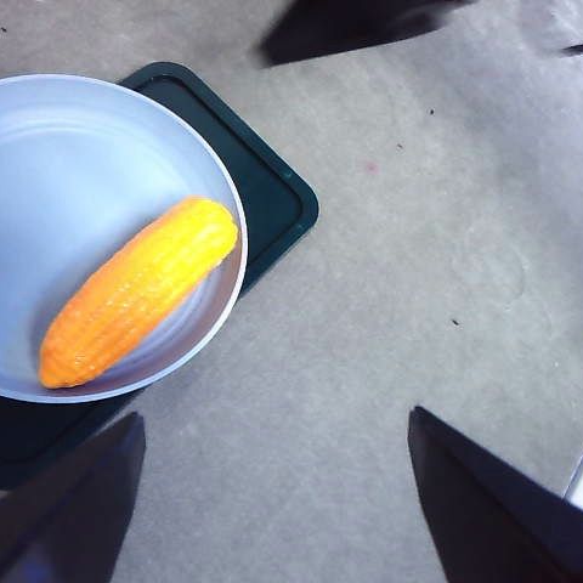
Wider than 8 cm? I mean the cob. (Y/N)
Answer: N
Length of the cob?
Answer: 14 cm
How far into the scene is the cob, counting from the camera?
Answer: 29 cm
